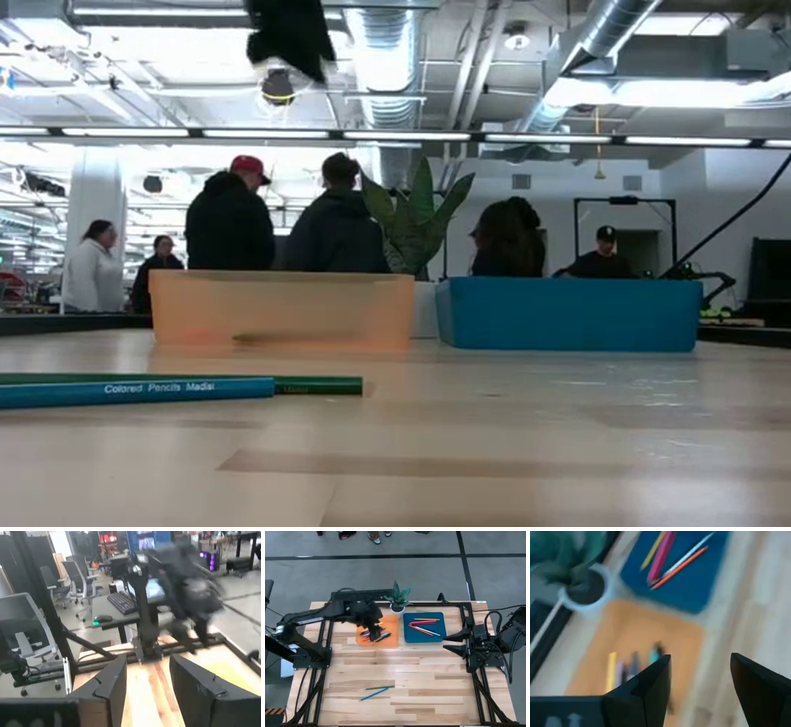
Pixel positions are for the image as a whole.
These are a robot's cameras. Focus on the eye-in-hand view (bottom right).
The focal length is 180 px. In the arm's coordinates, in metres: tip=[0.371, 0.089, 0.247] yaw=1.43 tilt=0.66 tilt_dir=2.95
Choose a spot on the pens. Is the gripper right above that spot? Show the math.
Pens: pixel (632, 665)
Spot straight below the gripper: (685, 680)
Error right in the picture ≈ -0.106 m
Error up in the picture ≈ 0.028 m
Picture right, in the arm's axes = (cos(yaw), sin(yaw)) = (cos(1.43), sin(1.43)) = (0.140, 0.990)
Picture up, in the arm's axes = (-sin(yaw), cos(yaw)) = (-0.990, 0.140)
Move = error right * picture right + error up * picture up = -0.106 * (0.140, 0.990) + 0.028 * (-0.990, 0.140) = (-0.043, -0.101) m
Goal = tip + move = (0.371, 0.089) + (-0.043, -0.101) = (0.328, -0.012) m
Distance to move = sqrt((-0.043)^2 + (-0.101)^2) = 0.110 m
Lined up (within 0.02 m)? 0.110 >= 0.02, so no
